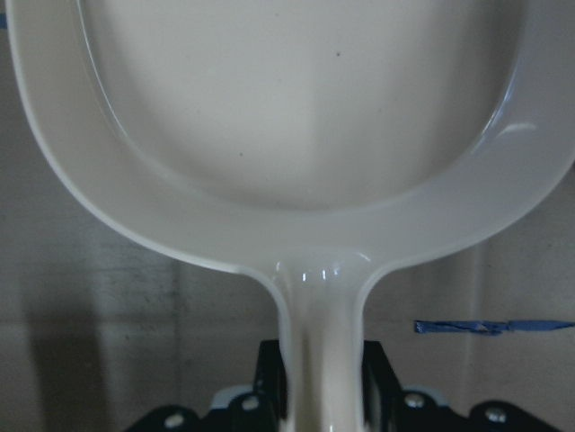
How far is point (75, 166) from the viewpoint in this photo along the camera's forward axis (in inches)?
6.81

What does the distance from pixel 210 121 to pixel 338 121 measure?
68 millimetres

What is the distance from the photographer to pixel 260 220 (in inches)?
8.14

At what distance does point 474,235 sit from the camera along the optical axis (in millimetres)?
164

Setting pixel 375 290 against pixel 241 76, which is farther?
pixel 375 290

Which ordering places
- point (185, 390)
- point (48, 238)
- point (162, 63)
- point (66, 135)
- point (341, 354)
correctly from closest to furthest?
point (341, 354) → point (66, 135) → point (162, 63) → point (48, 238) → point (185, 390)

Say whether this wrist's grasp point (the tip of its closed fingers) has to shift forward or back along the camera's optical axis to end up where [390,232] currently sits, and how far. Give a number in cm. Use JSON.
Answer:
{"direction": "forward", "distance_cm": 2.7}

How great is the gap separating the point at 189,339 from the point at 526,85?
0.983ft

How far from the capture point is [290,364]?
5.73 inches

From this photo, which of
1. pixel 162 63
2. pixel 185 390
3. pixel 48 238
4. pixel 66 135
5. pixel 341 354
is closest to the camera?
pixel 341 354

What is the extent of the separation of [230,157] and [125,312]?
0.196 metres

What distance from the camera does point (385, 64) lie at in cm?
22.1

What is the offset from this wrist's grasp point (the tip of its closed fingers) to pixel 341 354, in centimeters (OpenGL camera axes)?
(0.7, 0.9, 1.2)

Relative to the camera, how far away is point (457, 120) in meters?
0.210

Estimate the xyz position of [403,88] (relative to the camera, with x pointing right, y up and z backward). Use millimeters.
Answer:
(60, 67, -220)

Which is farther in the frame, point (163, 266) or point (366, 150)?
point (163, 266)

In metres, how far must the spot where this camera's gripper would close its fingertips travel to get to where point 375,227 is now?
0.070

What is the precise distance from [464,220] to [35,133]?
7.03 inches

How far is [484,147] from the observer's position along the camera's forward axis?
19.8cm

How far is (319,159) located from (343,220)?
39mm

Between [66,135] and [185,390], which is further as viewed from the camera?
[185,390]

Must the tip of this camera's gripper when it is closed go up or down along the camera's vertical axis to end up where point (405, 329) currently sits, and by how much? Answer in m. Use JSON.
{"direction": "down", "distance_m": 0.039}

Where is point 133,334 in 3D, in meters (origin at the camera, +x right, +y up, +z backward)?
(-0.130, -0.099, -0.349)

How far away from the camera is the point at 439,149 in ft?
0.696

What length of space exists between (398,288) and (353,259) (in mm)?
202

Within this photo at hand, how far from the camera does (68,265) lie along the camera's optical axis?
338 mm

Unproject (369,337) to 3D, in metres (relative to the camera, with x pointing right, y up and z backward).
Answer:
(0.069, -0.103, -0.357)
